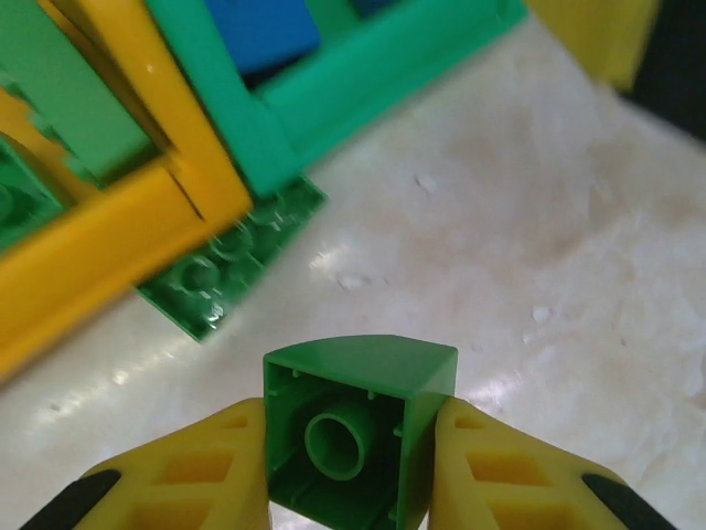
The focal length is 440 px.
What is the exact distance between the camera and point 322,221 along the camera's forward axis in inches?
6.65

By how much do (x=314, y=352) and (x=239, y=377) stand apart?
81 mm

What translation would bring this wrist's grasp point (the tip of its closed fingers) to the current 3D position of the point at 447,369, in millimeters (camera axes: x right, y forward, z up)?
(21, 1, 12)

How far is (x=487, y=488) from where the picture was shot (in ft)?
0.20

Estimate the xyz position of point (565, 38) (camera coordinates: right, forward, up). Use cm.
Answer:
(3.8, 7.4, 4.0)

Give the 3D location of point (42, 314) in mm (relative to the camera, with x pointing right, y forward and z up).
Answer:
(-85, 120, -13)

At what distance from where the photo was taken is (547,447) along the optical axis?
0.235ft

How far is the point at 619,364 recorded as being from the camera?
0.19m

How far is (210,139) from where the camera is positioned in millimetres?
114

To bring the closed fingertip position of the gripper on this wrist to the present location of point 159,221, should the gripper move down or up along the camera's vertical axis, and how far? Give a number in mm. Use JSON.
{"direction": "up", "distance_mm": 48}

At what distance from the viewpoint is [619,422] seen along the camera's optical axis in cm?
18.7

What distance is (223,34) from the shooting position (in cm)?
13.0

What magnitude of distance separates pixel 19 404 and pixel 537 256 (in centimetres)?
20.5

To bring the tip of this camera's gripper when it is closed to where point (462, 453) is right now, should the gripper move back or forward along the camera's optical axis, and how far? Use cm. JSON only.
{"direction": "back", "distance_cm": 2.3}

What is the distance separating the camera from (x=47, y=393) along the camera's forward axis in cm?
15.1

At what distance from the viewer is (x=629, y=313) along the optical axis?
0.622 feet

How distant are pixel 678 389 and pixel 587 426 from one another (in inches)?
1.91

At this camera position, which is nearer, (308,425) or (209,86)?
(308,425)

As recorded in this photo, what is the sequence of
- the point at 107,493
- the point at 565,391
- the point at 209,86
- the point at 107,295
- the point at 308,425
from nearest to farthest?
1. the point at 107,493
2. the point at 308,425
3. the point at 209,86
4. the point at 107,295
5. the point at 565,391

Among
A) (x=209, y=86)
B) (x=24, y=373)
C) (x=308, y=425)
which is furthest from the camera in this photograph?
(x=24, y=373)

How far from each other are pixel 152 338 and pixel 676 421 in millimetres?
225

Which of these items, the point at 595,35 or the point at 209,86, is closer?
the point at 595,35

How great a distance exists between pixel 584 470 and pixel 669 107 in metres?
0.06

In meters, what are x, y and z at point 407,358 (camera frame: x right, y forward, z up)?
(0.014, 0.095, -0.020)

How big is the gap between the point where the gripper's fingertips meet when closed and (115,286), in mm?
82

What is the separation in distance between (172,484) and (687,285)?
226 mm

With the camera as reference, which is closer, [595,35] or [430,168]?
[595,35]
